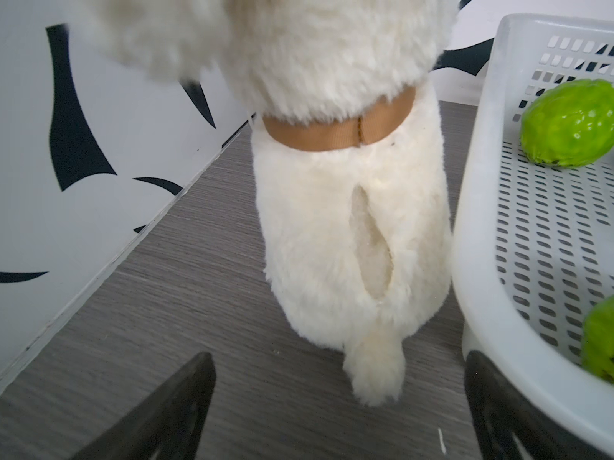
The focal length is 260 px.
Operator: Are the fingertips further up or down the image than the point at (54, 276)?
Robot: Down.
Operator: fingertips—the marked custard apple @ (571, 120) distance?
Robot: 278 mm.
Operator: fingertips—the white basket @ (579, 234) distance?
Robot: 238 mm.
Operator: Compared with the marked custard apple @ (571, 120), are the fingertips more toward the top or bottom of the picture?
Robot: Bottom.
